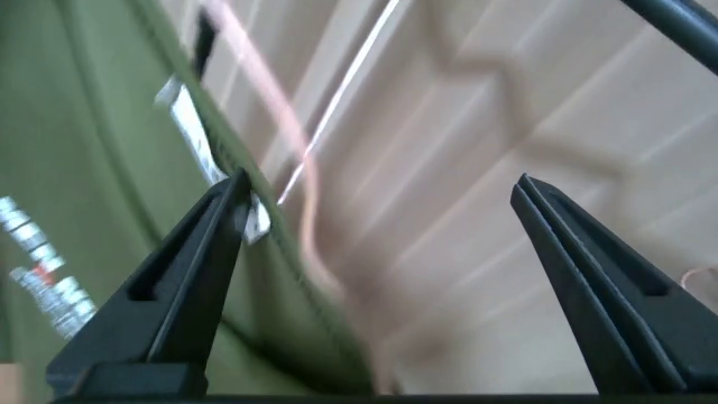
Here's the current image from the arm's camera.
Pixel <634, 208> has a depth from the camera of 18.2 inches.
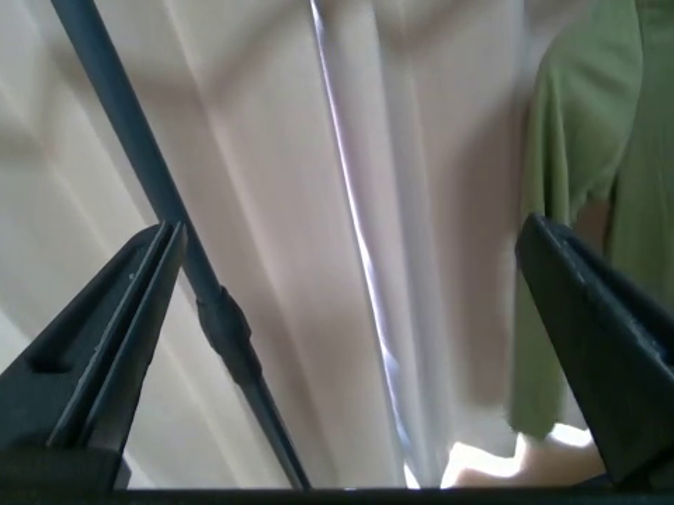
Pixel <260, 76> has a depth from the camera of 16.7 inches.
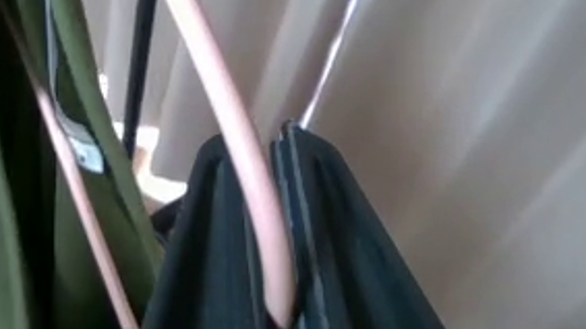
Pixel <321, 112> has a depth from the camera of 35.8 inches.
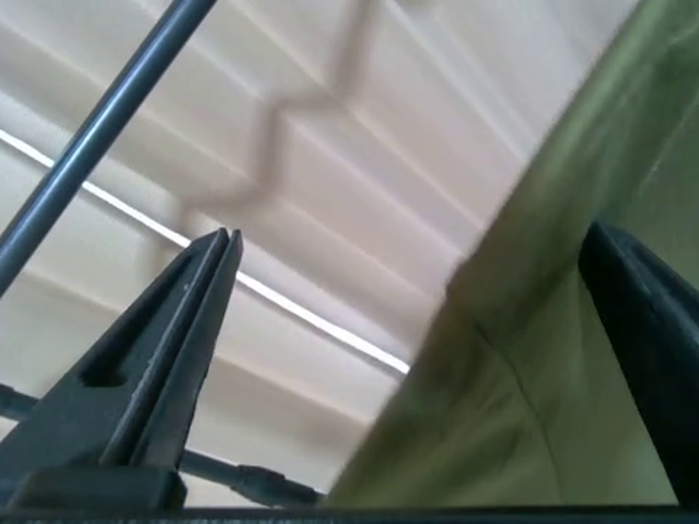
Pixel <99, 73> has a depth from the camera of 18.9 inches.
